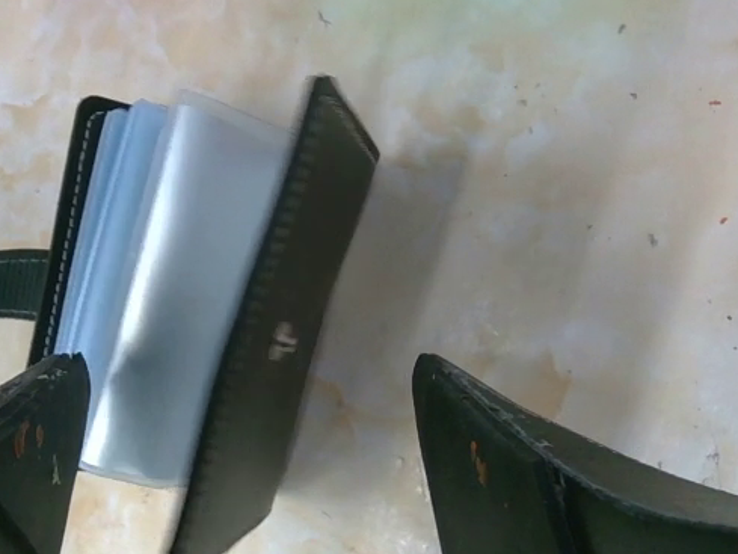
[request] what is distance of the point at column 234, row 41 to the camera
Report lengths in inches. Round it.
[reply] about 8 in
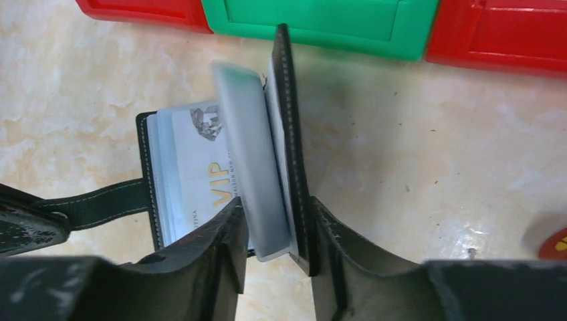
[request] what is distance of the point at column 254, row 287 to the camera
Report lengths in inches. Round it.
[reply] about 7 in
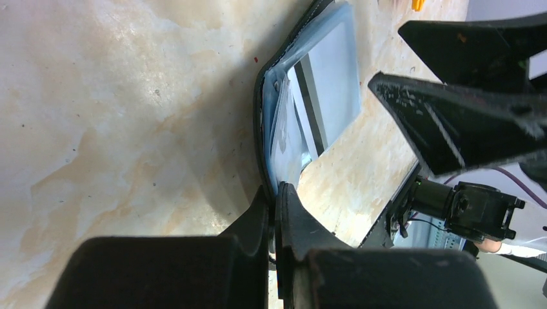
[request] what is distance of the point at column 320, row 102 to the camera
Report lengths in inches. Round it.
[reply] about 7 in
